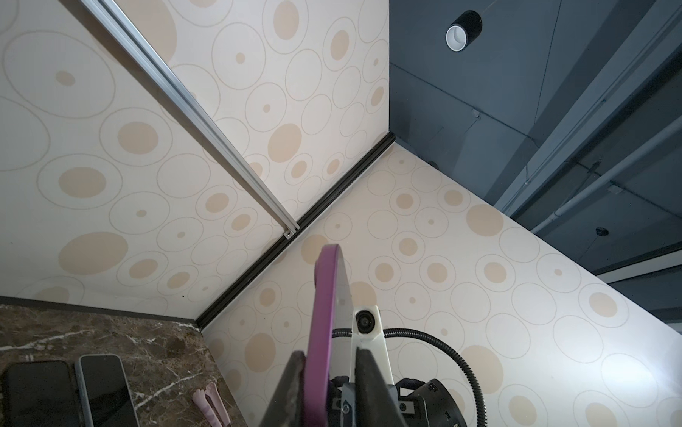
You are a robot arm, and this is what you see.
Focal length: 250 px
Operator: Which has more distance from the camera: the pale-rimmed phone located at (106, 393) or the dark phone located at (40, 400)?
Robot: pale-rimmed phone
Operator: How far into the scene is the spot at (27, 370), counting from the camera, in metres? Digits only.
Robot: 0.337
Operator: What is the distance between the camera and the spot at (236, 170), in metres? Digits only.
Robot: 0.602
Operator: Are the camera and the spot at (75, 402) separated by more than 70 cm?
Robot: no
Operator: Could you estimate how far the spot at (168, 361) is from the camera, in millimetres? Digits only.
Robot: 573
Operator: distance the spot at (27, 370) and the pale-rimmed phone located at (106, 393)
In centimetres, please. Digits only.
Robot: 11.2
